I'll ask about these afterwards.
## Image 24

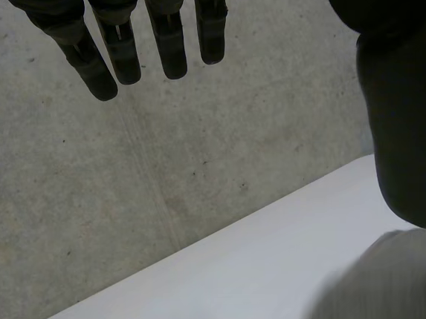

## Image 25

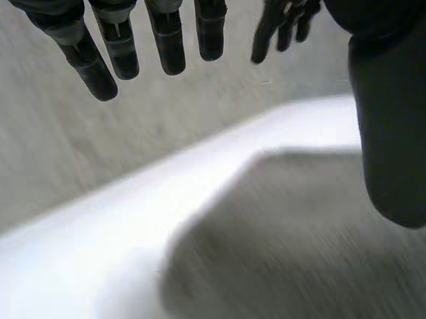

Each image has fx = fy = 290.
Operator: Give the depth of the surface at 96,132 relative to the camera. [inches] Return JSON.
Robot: {"result_in": 25.3}
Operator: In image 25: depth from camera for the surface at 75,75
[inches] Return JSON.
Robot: {"result_in": 24.1}
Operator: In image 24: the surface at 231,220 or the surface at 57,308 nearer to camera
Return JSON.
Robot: {"result": "surface at 57,308"}
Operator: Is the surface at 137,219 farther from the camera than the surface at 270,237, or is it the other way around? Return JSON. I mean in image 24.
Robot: {"result": "surface at 137,219"}
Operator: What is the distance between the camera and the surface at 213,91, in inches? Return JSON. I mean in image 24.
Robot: {"result_in": 28.7}
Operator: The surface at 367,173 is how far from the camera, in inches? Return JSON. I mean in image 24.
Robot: {"result_in": 29.1}
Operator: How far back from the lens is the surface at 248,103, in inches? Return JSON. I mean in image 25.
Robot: {"result_in": 34.4}
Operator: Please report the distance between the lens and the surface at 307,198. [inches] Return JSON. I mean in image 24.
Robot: {"result_in": 27.8}
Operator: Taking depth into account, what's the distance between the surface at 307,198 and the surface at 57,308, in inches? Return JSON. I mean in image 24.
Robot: {"result_in": 23.2}
